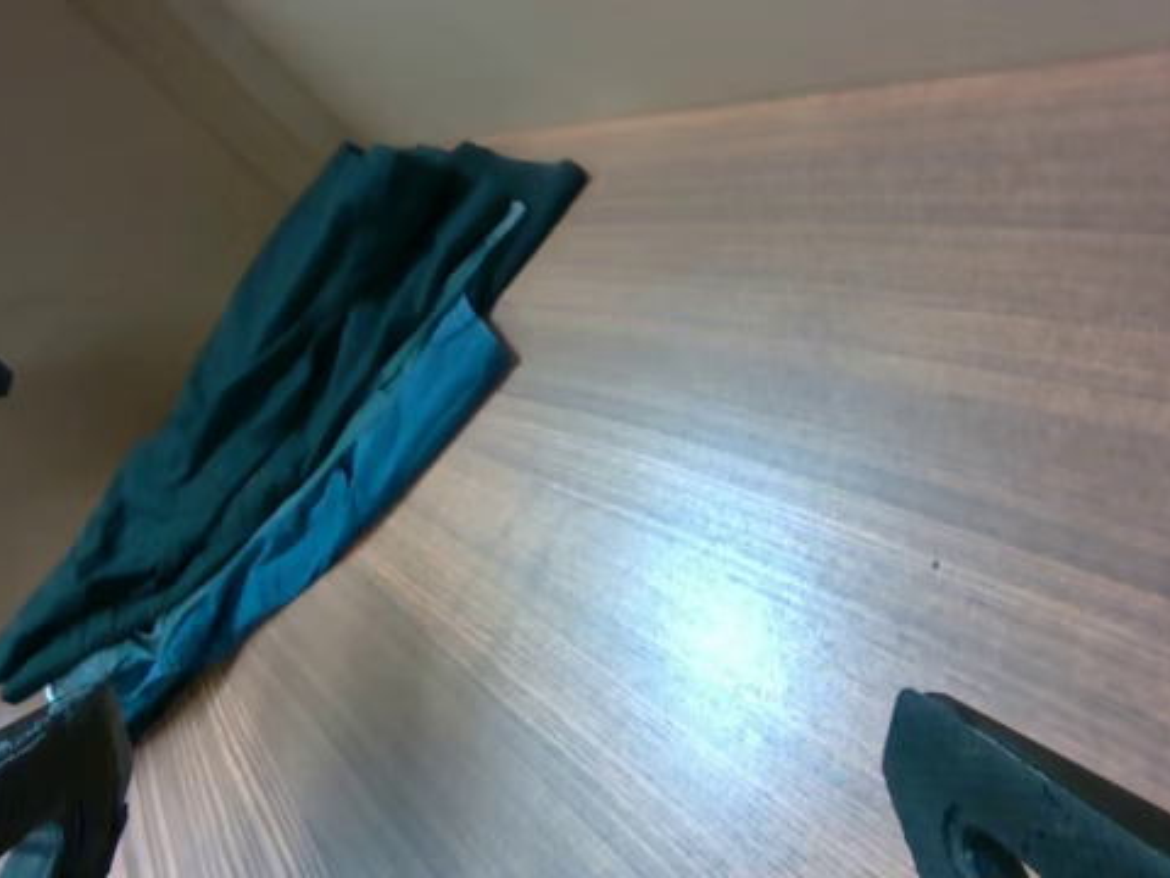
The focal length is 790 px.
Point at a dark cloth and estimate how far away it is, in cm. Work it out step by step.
Pixel: (342, 296)
Edges: (62, 674), (477, 148)
Apparent span = sqrt((477 - 62)^2 + (674 - 148)^2) = 670 px
Physical span: about 51.9 cm
Depth = focal length * physical span / apparent span = 790 * 51.9 / 670 = 61.2 cm
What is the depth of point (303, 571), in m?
0.534
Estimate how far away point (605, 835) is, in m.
0.305
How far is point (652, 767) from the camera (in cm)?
30.8
